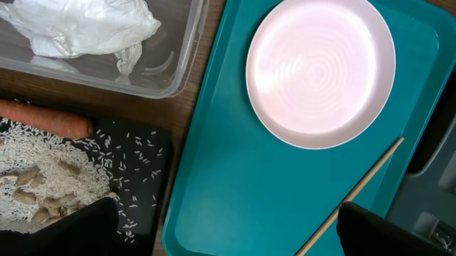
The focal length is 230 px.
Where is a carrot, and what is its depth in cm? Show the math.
Pixel: (65, 124)
Endpoints: (42, 130), (47, 109)
Apparent size = sqrt((47 - 42)**2 + (130 - 109)**2) = 22 px
Real size ~ 2.4 cm
Distance = focal length * real size / apparent size = 230 * 2.4 / 22 = 25.1 cm
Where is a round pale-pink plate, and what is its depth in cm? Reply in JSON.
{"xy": [320, 71], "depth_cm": 28.9}
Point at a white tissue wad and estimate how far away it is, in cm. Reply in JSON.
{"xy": [72, 28], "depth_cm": 21.8}
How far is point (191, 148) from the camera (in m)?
0.291
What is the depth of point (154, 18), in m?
0.255
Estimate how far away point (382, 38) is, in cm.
28.2
